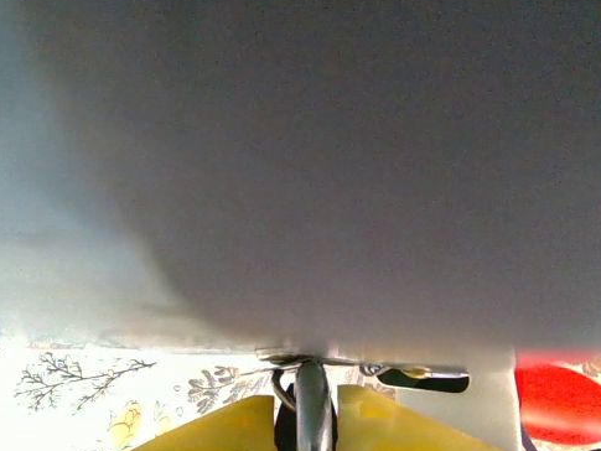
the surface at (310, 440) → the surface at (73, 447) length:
10cm
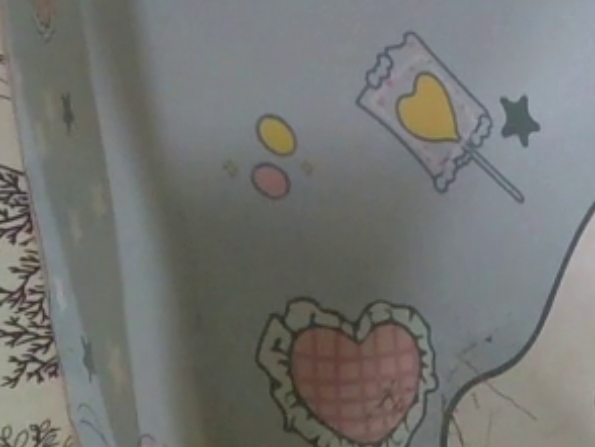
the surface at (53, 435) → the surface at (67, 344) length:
2cm
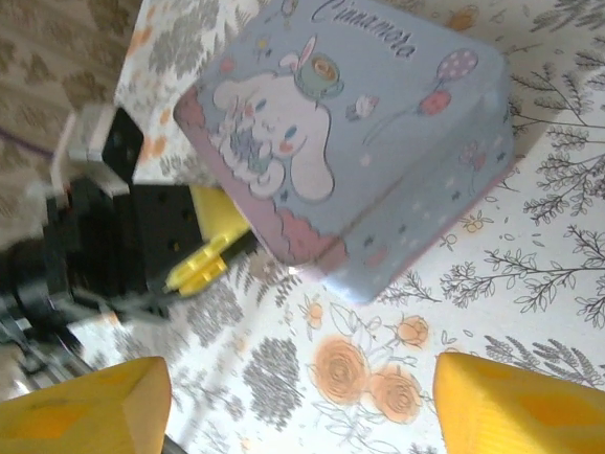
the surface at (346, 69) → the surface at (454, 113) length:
6cm
